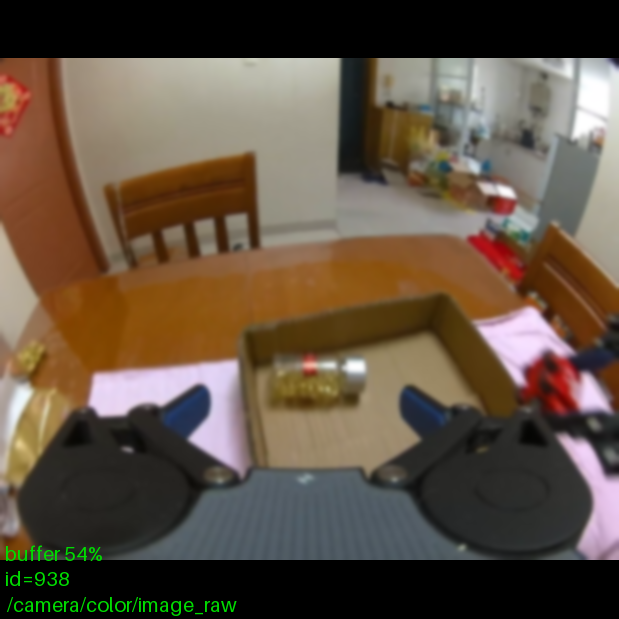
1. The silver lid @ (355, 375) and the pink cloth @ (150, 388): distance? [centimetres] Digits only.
24.0
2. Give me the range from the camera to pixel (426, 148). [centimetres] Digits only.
304.0
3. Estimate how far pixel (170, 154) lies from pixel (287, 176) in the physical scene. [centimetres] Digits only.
79.9
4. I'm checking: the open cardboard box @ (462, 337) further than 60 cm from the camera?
No
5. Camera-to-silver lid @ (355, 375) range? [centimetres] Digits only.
27.6
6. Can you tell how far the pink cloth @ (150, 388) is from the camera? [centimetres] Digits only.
30.8
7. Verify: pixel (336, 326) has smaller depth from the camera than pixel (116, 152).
Yes
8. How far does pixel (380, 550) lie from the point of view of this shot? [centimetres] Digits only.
3.6
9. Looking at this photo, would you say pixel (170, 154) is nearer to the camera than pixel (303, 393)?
No
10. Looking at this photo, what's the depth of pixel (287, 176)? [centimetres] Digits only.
184.9
